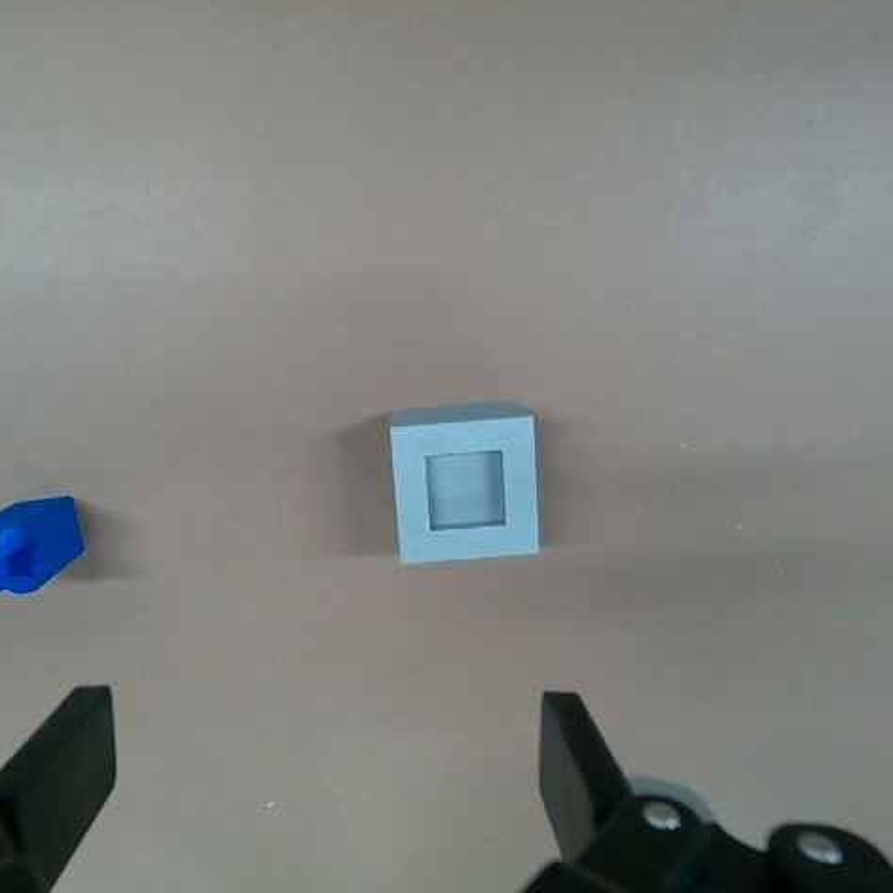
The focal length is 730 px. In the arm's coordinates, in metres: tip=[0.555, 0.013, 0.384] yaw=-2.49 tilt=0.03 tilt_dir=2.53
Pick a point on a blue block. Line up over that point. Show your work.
Blue block: pixel (463, 457)
Where the gripper would land: (370, 429)
Gap right in the image ≈ 0.061 m
Gap up in the image ≈ -0.010 m
Image right, in the arm's axes = (cos(yaw), sin(yaw)) = (cos(-2.49), sin(-2.49)) = (-0.795, -0.606)
Image up, in the arm's axes = (-sin(yaw), cos(yaw)) = (0.606, -0.795)
Move = gap right × image right + gap up × image up = 0.061 × (-0.795, -0.606) + (-0.010) × (0.606, -0.795) = (-0.055, -0.029) m
New position = tip + move = (0.555, 0.013) + (-0.055, -0.029) = (0.500, -0.016) m
Length of the move = √((-0.055)² + (-0.029)²) = 0.062 m
Lined up to begin with (within 0.02 m)? 0.062 ≥ 0.02, so no
